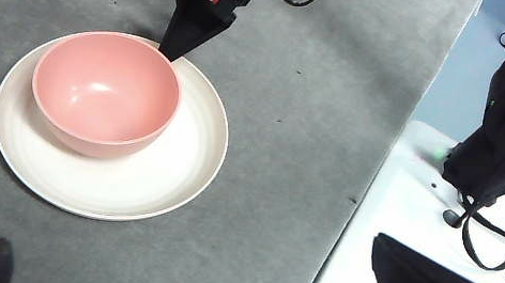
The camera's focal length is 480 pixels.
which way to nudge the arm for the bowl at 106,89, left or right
For the bowl at 106,89, it's left.

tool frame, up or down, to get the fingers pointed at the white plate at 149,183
For pointing at the white plate at 149,183, the required vertical shift in the end effector's frame is down.

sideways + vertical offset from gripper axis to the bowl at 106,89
The in-plane displacement from the gripper axis to the bowl at 106,89 amounts to 84 mm left and 51 mm down.

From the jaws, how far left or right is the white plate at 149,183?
40 mm left to line up with the white plate at 149,183.

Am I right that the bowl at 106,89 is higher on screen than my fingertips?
Yes.

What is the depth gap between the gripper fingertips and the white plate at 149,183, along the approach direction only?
Approximately 270 mm.

